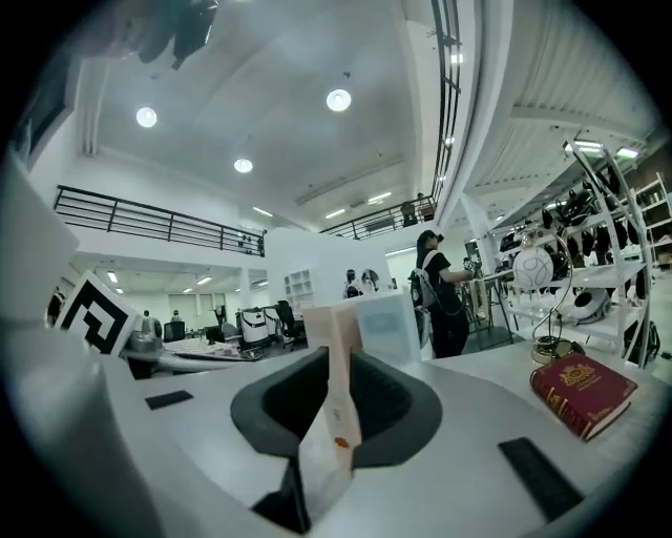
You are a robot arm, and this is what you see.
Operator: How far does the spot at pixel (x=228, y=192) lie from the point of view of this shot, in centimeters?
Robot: The depth is 443.0 centimeters.
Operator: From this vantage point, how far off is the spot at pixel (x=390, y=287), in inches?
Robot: Around 140.6 inches.
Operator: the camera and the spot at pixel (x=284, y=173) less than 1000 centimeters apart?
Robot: yes
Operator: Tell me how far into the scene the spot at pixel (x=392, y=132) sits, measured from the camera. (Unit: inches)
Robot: I'd say 167.6 inches.
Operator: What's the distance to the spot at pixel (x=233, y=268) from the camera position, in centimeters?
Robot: The depth is 420.1 centimeters.
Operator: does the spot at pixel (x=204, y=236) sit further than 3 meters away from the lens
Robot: yes
